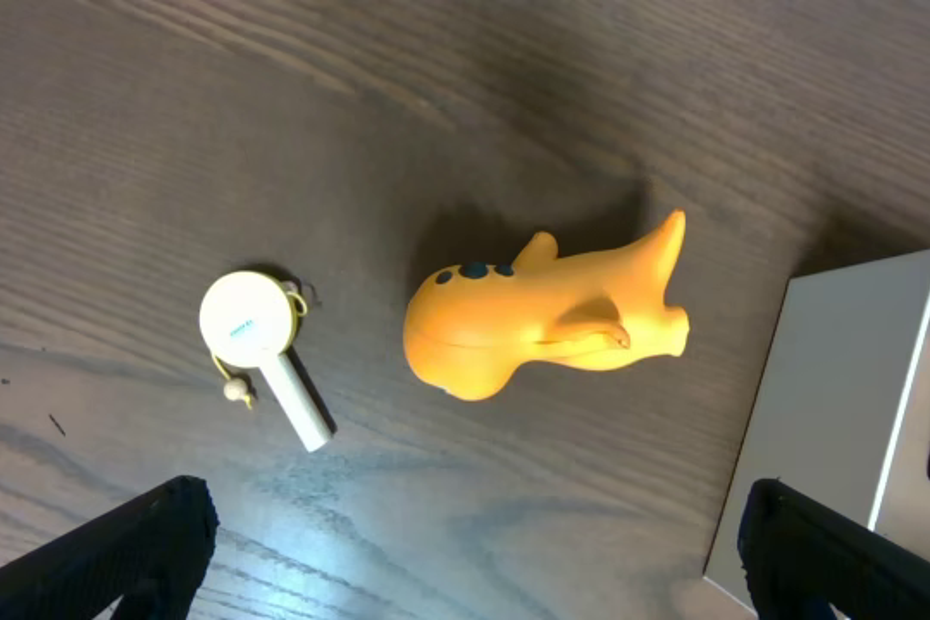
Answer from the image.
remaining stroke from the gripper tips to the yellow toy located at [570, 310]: 0.161 m
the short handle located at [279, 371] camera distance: 0.292 m
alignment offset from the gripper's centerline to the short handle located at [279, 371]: left by 0.099 m, then down by 0.085 m
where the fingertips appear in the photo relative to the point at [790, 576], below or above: above
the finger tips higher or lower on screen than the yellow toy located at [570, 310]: lower
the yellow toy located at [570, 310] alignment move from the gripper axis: right by 0.047 m, then down by 0.041 m
